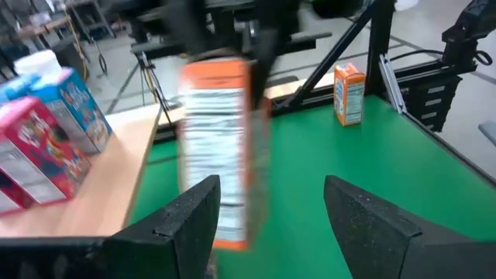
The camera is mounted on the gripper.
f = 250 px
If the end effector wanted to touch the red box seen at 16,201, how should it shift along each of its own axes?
31.1 centimeters left, 12.6 centimeters down, 17.7 centimeters forward
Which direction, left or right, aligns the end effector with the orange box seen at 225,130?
left
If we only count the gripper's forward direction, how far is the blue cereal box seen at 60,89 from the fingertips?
approximately 25.9 centimeters
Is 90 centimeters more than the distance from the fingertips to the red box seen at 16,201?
yes
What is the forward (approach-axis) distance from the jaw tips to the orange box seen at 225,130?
approximately 5.4 centimeters
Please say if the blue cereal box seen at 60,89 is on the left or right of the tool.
left
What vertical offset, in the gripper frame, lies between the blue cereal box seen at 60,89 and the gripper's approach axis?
0.5 centimeters up
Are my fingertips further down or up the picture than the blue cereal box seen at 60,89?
down
